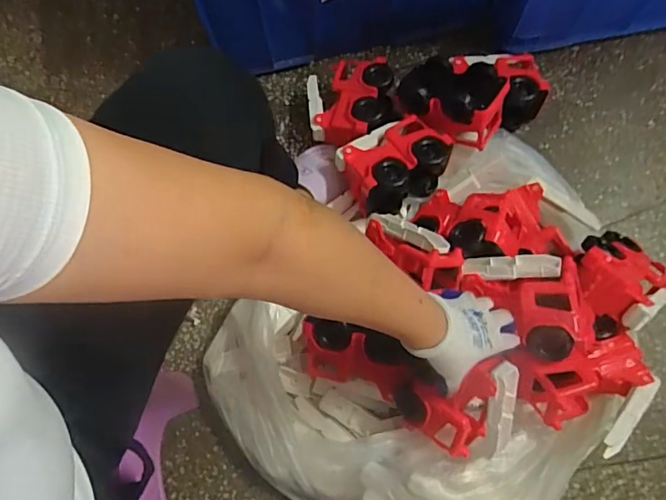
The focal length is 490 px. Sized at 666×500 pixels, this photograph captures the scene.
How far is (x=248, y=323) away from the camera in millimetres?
655

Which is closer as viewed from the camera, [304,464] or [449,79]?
[304,464]

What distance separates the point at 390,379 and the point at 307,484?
7.04 inches

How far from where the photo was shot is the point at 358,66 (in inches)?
31.19

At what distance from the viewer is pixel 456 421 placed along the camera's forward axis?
22.16 inches

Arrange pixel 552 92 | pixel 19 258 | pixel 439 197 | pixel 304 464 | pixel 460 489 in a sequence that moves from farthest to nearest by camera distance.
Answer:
pixel 552 92 → pixel 439 197 → pixel 304 464 → pixel 460 489 → pixel 19 258

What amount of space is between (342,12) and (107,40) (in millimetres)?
487

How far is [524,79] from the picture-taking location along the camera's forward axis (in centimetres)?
75.8

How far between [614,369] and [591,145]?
0.40m

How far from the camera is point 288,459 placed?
63.8 cm

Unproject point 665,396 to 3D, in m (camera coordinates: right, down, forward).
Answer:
(0.478, 0.210, 0.705)

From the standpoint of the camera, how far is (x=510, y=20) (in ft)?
2.63

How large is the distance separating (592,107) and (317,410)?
2.185 feet

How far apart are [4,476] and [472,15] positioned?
87.5 centimetres

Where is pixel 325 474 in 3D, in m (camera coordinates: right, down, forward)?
(-0.010, 0.288, 0.630)

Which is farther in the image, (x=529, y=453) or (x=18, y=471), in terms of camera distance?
(x=529, y=453)

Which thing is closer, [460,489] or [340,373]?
[460,489]

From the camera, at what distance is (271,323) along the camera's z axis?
674 millimetres

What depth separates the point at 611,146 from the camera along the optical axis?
80.6 cm

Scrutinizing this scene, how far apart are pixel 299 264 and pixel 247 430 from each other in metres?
0.43

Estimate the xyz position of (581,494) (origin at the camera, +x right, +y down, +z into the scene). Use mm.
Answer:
(341, 335, 673)

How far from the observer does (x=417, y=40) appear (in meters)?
0.86

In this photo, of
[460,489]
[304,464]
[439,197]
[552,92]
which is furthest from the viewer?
[552,92]
